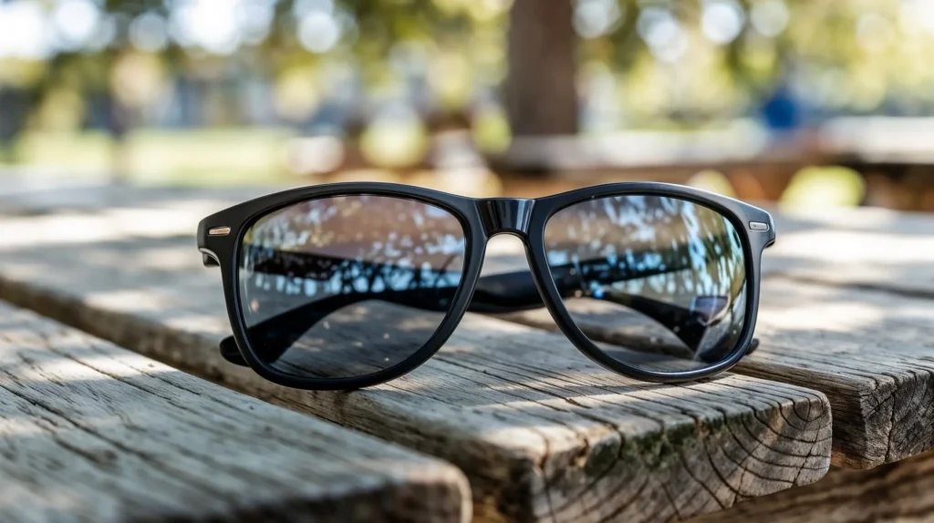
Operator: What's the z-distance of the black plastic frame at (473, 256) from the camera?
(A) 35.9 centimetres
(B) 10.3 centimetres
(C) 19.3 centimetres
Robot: A
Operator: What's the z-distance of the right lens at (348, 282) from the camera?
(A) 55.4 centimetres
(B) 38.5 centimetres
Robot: B
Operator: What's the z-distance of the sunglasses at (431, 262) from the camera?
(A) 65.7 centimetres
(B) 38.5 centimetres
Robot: B
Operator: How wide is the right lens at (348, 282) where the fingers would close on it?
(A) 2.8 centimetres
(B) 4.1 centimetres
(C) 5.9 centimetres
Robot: C
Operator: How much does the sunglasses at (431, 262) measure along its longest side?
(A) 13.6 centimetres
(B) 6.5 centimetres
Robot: A
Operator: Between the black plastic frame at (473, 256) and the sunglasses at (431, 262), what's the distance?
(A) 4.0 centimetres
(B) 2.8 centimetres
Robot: B
